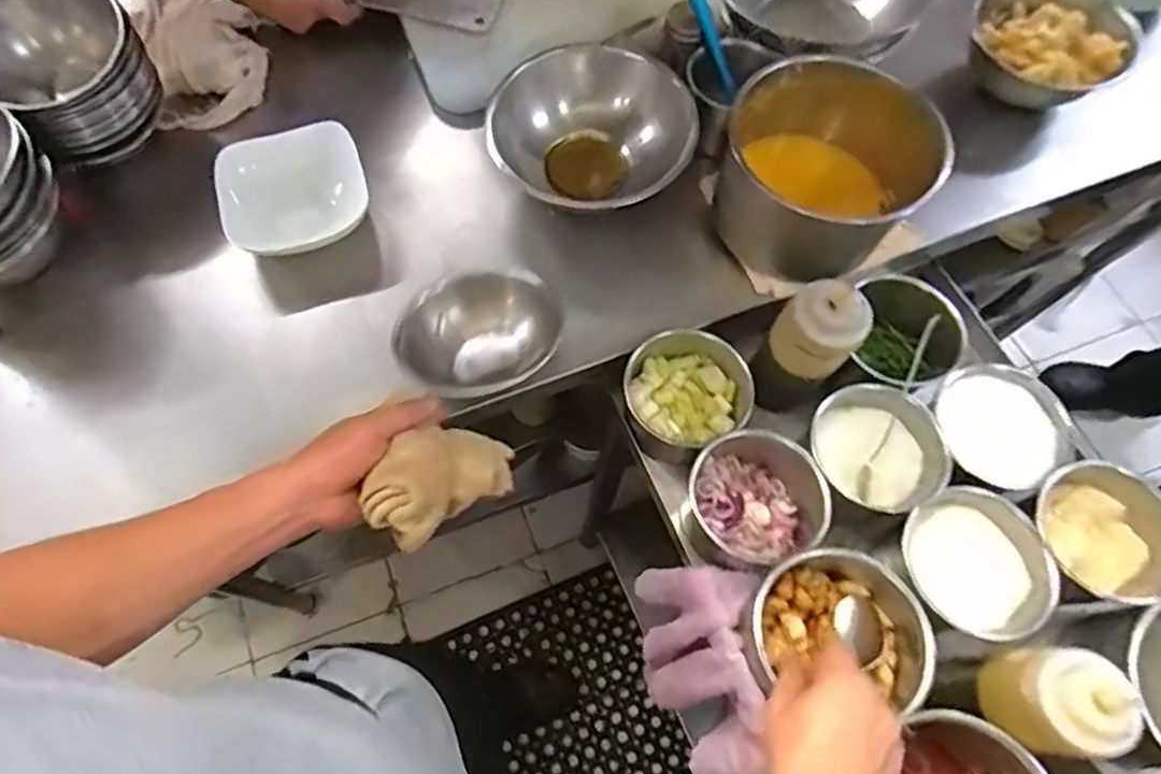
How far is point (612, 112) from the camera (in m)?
0.669
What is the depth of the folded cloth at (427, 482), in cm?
53.9
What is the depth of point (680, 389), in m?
0.643
